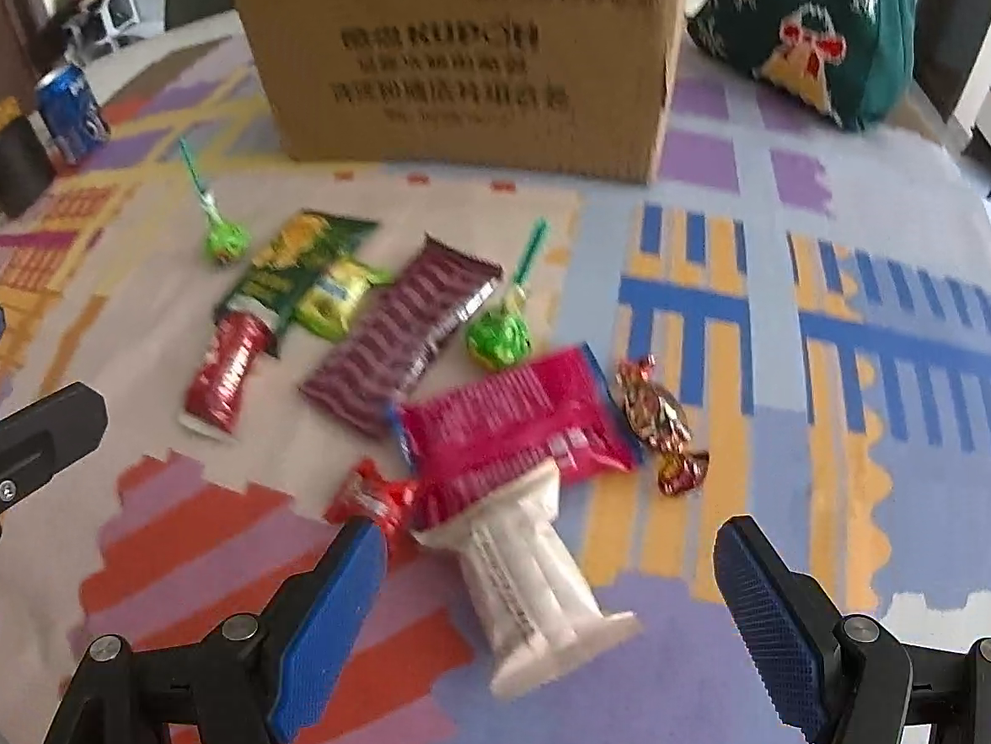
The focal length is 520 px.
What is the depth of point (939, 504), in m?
0.175
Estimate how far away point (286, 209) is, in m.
0.268
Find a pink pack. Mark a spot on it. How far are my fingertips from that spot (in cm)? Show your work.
Where the fingertips would meet: at (554, 520), depth: about 12.9 cm
Pink pack: at (517, 434), depth: about 17.7 cm
Ahead = object depth - fingertip depth = 17.7 - 12.9 = 4.8 cm
Right of the fingertips: about -1.2 cm
Down from the fingertips: about -1.7 cm
Straight-line distance = sqrt(ahead^2 + right^2 + down^2) = sqrt(4.8^2 + (-1.2)^2 + (-1.7)^2) = 5.2 cm
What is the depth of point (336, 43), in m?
0.211
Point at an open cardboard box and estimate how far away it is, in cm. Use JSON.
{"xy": [467, 41], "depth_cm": 20.6}
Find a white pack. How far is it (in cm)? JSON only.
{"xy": [534, 590], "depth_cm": 14.1}
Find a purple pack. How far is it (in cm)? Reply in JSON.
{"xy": [399, 336], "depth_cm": 20.9}
